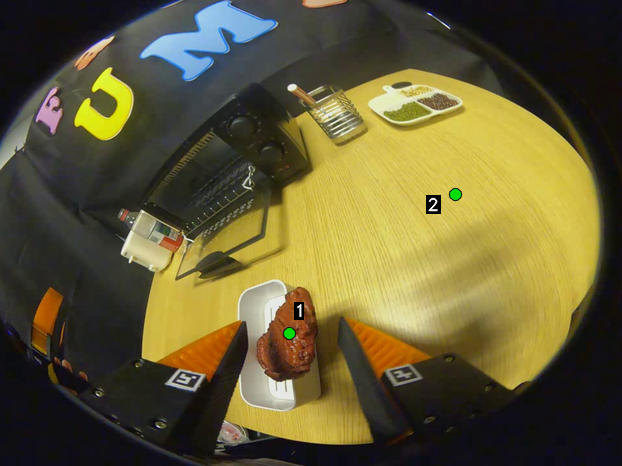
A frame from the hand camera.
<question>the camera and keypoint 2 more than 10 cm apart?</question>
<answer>Yes.</answer>
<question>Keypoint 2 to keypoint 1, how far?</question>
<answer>20.6 cm or so.</answer>
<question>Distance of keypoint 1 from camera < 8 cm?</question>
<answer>No.</answer>
